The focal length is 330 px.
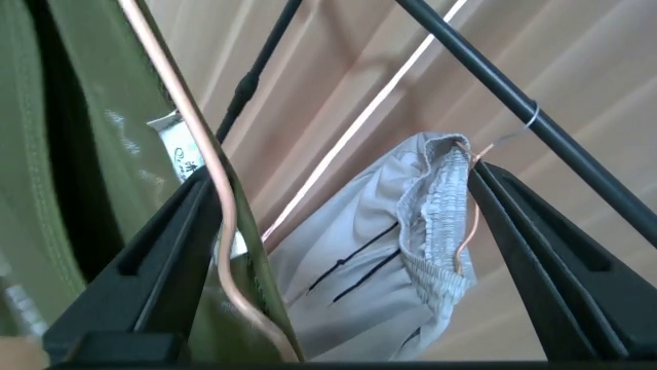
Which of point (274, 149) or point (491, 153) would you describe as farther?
point (274, 149)

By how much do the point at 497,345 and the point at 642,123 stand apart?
0.47m

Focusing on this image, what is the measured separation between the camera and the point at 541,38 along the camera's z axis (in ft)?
1.58

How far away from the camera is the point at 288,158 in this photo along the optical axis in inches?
33.15

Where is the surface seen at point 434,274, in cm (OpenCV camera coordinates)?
(10.9, 9.0, 33.8)

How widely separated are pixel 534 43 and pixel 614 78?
0.368ft

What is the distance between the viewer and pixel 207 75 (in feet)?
2.93

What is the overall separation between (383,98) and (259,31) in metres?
0.32

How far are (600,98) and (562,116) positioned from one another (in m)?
0.05

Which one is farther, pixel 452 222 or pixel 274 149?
pixel 274 149

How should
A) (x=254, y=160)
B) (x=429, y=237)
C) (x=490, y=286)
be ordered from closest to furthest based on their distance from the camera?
(x=429, y=237), (x=490, y=286), (x=254, y=160)

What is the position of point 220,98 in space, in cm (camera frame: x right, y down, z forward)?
(-28.4, -23.2, 89.2)

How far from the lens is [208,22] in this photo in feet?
2.69

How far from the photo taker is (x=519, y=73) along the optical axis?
20.03 inches

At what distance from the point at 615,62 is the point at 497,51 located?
14.7cm

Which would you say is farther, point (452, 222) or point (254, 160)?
point (254, 160)

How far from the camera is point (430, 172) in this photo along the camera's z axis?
491mm

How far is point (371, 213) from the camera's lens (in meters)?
0.56

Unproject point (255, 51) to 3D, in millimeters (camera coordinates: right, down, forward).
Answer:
(-166, -309, 773)

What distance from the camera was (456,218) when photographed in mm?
423

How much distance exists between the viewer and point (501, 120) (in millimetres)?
539

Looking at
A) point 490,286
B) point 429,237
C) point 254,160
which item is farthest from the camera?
point 254,160

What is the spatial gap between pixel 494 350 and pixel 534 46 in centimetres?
57.4
